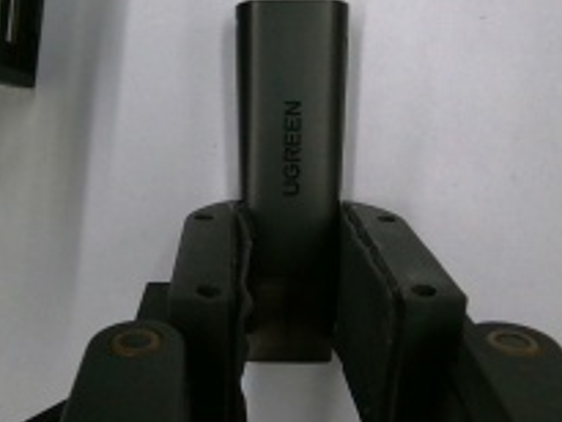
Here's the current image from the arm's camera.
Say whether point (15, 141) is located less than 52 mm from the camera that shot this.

No.

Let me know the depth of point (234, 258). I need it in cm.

Somewhere near 8.2 cm.

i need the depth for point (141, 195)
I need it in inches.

Roughly 4.2 in.

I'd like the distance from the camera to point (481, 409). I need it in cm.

About 6.4 cm from the camera.

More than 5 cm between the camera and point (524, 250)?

Yes.

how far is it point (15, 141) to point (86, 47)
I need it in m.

Somewhere around 0.021 m.

